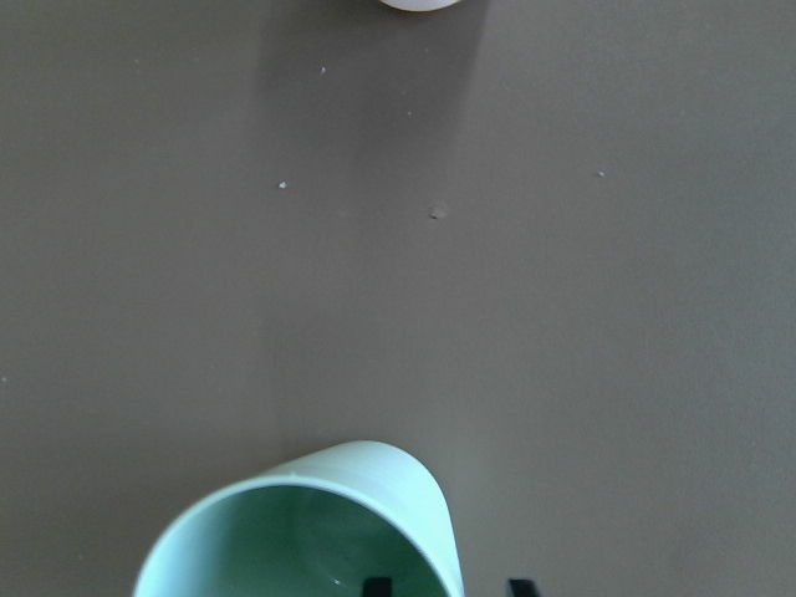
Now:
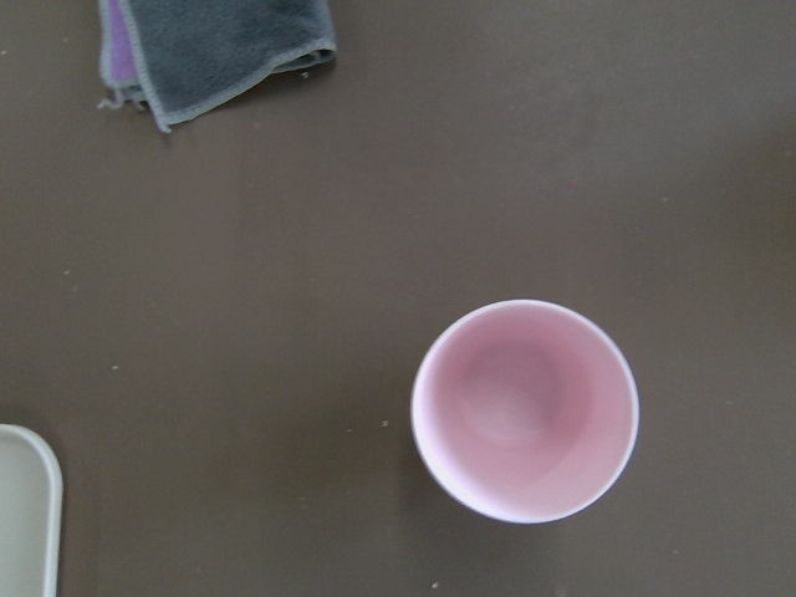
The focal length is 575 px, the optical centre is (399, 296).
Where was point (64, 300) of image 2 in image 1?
out of view
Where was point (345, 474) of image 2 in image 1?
[186, 32]
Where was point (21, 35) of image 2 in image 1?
out of view
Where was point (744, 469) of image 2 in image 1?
[707, 73]
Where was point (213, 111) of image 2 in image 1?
out of view
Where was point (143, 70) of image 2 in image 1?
out of view
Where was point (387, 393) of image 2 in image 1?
out of view
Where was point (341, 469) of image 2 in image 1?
[183, 25]
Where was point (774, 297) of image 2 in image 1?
out of view
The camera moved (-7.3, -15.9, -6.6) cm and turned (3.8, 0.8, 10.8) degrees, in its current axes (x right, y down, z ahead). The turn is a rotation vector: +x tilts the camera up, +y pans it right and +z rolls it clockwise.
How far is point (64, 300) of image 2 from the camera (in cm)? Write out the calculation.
Match in image 1: out of view, so can't triangulate
Depth: about 32.0 cm
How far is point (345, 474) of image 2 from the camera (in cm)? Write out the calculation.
Match in image 1: (186, 32)
Lens distortion: small
Without the rotation = (186, 32) rotated by (-3.8, -0.8, -10.8) degrees = (141, 119)
Shift in y = 119 - 474 = -355 px
Pixels from centre = 119 - 296 = -177 px
Depth = (focal length * move down - pixels from centre * move ahead) / shift = (575 * (-15.9) - (-177) * (-6.6)) / (-355) = (-9142.5 - 1168.2) / (-355) = -10310.7 / (-355) = 29.0 cm
